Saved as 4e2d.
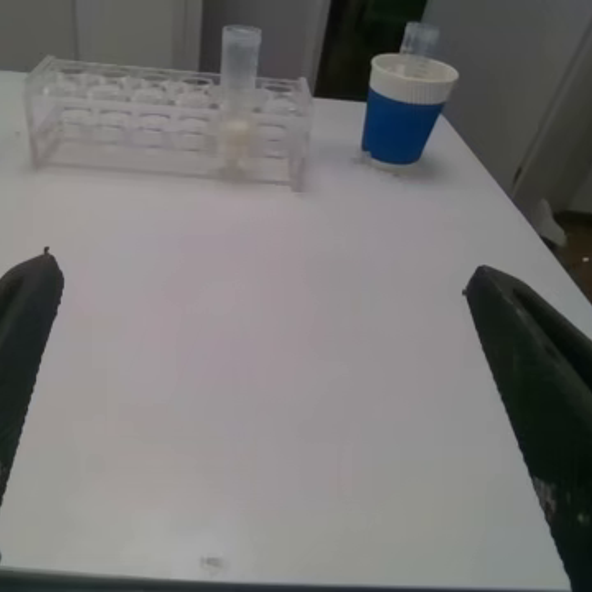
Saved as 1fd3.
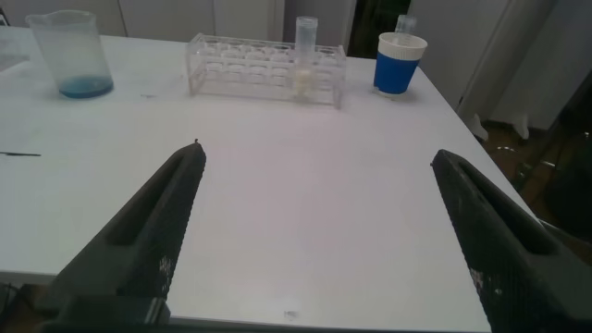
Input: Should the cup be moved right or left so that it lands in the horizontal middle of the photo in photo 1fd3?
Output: left
